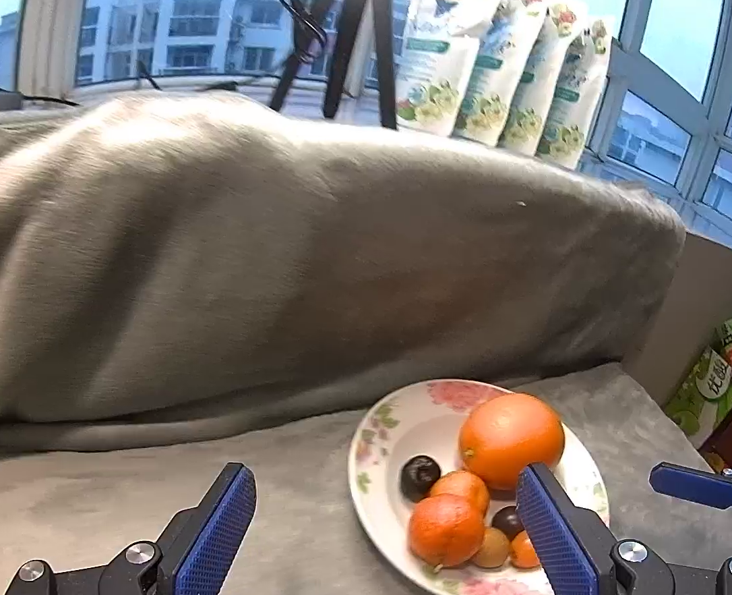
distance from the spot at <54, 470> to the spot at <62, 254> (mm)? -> Looks like 149 mm.
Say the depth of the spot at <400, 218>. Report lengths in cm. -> It's about 23.8 cm away.
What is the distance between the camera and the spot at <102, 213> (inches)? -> The spot at <102, 213> sits about 6.8 in away.
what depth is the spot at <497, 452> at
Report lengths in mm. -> The depth is 227 mm.
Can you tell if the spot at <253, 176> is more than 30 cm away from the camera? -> No.
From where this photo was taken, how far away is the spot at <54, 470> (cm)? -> Its depth is about 20.1 cm.
